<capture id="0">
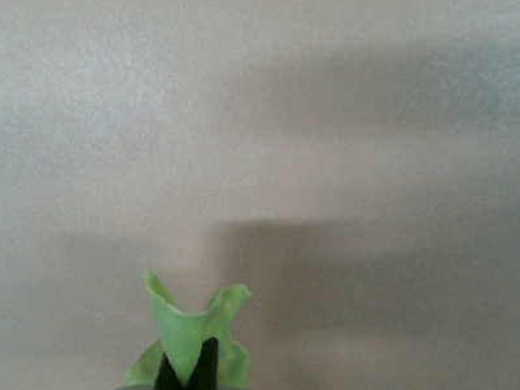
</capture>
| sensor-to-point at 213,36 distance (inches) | 7.5 |
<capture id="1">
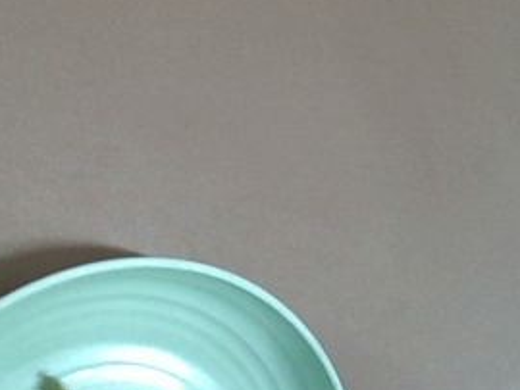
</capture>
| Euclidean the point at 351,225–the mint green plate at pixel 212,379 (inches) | 3.7 |
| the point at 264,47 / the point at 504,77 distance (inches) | 6.0 |
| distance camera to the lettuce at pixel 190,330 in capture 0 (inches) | 5.5 |
